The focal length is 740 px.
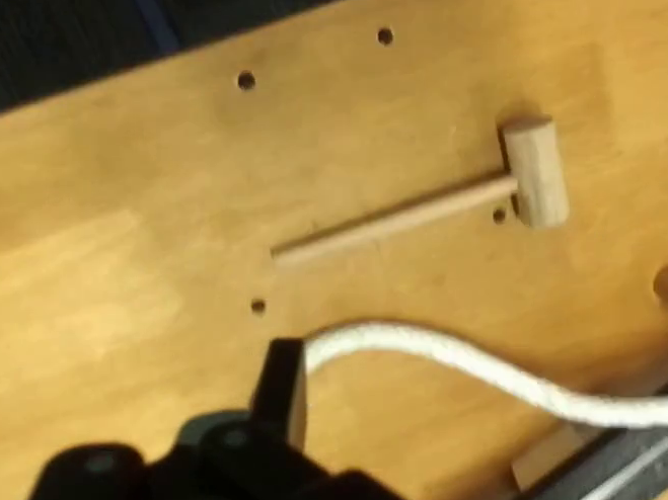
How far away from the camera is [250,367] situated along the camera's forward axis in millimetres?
455

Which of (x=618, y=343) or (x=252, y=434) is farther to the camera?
(x=618, y=343)

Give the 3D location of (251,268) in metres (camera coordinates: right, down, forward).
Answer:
(-0.048, 0.011, 0.437)

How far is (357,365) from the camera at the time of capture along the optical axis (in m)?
0.470

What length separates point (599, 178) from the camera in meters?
0.463

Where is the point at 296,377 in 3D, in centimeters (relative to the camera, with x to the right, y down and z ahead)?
(-0.7, 2.4, 13.7)

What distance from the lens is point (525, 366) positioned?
49.4 centimetres

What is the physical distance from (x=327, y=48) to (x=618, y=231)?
0.223m

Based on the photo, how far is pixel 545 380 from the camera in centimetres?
50.1

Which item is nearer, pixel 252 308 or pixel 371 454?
pixel 252 308

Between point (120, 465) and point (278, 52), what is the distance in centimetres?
32.7

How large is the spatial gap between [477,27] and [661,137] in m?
0.142

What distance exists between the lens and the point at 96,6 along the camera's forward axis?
1.182m

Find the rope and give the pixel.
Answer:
(490, 364)

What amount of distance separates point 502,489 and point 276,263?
24.3cm

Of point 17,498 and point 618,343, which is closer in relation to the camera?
point 17,498

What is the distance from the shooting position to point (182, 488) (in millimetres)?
111

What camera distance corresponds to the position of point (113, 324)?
1.412ft
